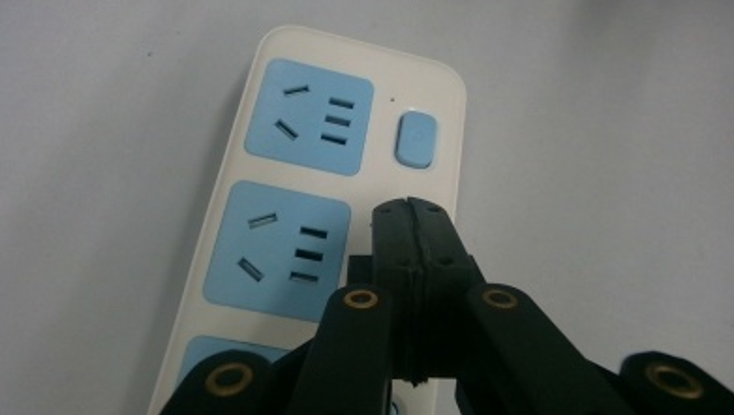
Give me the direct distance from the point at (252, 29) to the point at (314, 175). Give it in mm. 83 mm
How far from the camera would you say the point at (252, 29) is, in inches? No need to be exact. 6 in
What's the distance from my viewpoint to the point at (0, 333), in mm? 121 mm
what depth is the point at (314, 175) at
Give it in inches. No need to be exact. 5 in
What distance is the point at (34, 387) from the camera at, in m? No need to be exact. 0.12 m
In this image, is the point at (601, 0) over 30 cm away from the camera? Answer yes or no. no
